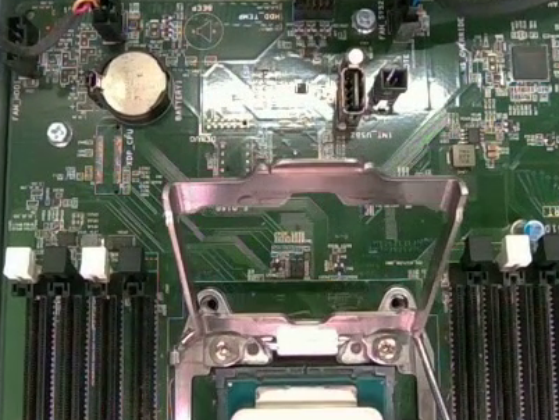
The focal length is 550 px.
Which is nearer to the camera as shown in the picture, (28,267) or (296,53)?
(28,267)

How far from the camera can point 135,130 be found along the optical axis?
17.0cm

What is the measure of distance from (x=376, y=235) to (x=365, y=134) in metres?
0.031

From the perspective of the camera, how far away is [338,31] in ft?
0.573

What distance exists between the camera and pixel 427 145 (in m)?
0.170

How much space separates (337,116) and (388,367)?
0.251 feet

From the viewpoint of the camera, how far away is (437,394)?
0.159m

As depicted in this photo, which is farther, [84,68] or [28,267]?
[84,68]

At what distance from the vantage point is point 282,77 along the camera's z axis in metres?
0.172

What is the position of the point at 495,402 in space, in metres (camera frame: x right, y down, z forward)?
(0.062, 0.056, 0.158)

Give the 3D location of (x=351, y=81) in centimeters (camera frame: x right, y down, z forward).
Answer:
(2.1, -3.7, 16.0)

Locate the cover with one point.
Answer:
(314, 174)

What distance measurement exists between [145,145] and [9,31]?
5.2 centimetres

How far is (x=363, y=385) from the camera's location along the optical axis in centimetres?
15.5

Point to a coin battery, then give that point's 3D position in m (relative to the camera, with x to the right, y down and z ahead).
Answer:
(134, 86), at (-0.043, -0.037, 0.165)

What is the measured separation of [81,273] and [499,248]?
119 millimetres

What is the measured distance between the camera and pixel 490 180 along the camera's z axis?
169 millimetres

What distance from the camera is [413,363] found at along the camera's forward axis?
0.523 ft
